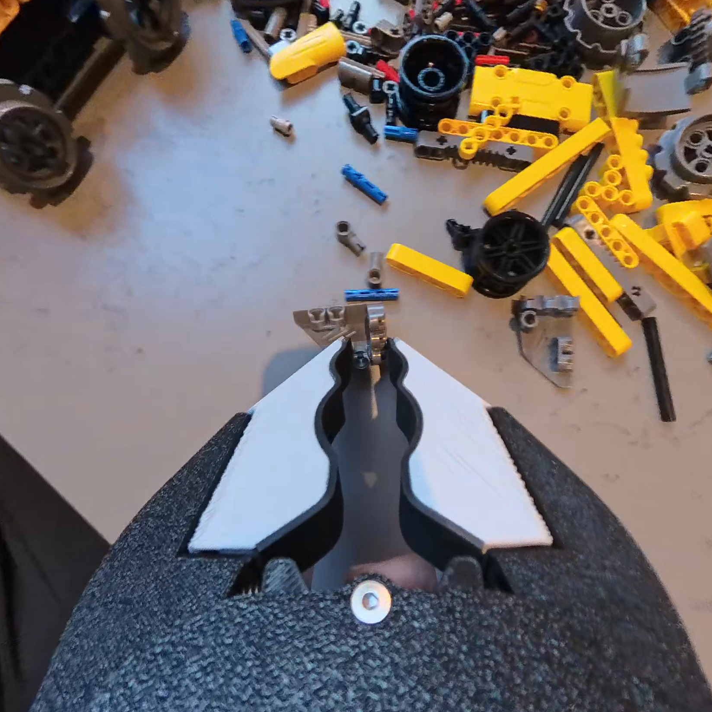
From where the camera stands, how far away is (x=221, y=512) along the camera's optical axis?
0.224ft

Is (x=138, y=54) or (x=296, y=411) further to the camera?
(x=138, y=54)

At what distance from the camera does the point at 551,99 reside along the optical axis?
0.169m

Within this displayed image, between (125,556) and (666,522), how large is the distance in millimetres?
194

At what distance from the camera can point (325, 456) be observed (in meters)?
0.080

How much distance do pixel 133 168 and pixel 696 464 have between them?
0.289 meters

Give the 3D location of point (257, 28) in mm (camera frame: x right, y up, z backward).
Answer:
(-47, 161, -189)

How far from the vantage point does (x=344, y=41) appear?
0.184 m

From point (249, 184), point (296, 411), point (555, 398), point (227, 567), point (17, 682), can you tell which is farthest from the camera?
point (17, 682)

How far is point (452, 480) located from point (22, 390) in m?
0.185

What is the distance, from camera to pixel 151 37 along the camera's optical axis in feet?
0.581

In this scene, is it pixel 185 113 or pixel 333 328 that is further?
pixel 185 113

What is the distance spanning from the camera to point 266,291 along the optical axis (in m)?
0.164

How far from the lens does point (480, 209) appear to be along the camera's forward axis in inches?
6.64

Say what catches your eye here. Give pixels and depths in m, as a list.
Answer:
- small grey bush (375, 269): 0.157 m
- grey triangular panel (324, 321): 0.155 m
- blue pin (371, 294): 0.157 m

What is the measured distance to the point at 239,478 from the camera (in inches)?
2.97

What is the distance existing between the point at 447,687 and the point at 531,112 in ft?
0.700

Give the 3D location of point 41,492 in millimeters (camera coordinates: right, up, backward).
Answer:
(-200, -89, -229)
